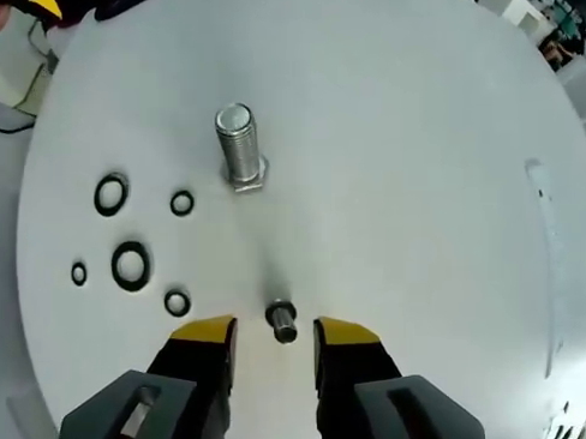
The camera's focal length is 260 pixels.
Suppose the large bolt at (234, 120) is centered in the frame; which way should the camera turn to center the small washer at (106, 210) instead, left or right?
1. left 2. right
1
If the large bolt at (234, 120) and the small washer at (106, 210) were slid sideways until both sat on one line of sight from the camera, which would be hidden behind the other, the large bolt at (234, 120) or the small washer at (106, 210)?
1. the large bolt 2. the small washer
2
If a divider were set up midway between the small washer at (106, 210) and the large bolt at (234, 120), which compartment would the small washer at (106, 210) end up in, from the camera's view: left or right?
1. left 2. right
1
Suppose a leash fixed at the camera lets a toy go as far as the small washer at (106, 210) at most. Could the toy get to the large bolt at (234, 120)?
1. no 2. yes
2
